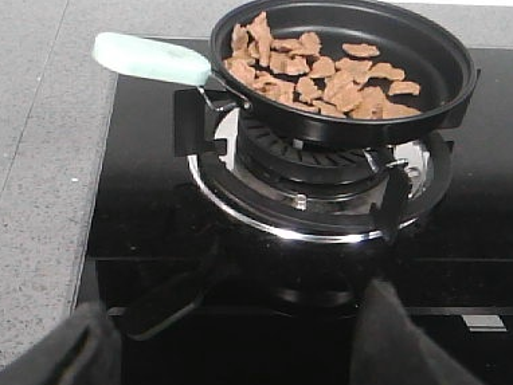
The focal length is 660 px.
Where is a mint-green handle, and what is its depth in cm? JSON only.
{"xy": [130, 55], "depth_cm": 33.0}
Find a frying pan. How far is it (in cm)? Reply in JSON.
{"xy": [414, 44], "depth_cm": 45.4}
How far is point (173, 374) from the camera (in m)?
0.33
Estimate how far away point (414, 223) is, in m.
0.42
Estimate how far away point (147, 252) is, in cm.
39.1
